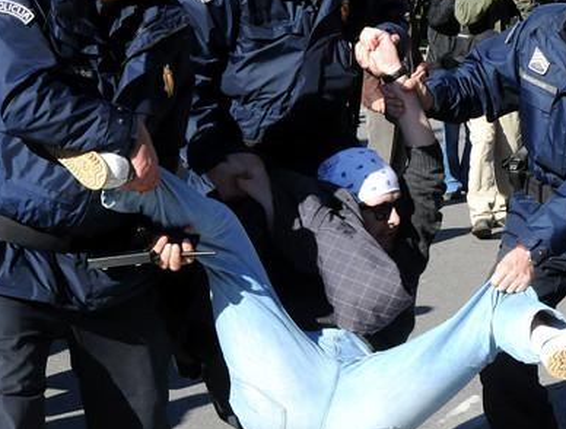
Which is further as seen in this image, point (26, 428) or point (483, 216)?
point (483, 216)

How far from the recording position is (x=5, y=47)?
13.2ft

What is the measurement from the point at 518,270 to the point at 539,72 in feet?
2.62

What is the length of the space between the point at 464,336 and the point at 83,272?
44.2 inches

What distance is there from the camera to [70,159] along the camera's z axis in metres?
4.03

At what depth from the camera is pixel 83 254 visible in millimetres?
4252

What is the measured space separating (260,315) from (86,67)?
0.88m

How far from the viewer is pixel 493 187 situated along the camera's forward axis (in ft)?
38.5

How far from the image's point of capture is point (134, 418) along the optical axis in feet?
14.9

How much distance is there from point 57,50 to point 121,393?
3.24 feet

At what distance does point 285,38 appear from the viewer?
4877mm

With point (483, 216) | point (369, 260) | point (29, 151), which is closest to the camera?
point (29, 151)

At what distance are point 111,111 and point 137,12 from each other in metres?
0.36

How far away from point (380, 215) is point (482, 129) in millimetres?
7095

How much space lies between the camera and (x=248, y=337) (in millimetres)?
4580

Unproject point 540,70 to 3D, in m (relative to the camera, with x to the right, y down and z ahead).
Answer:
(0.82, -0.46, 5.14)

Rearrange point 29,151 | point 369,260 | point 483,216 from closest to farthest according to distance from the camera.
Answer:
point 29,151 < point 369,260 < point 483,216

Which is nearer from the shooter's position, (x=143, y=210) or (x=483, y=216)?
(x=143, y=210)

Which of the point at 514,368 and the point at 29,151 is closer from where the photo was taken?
the point at 29,151

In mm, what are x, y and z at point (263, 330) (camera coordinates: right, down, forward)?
(-55, 327, 4581)

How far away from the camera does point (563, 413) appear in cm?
675

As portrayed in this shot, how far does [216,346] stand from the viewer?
16.0ft

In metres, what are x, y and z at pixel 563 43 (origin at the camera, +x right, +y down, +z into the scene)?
(0.89, -0.54, 5.11)
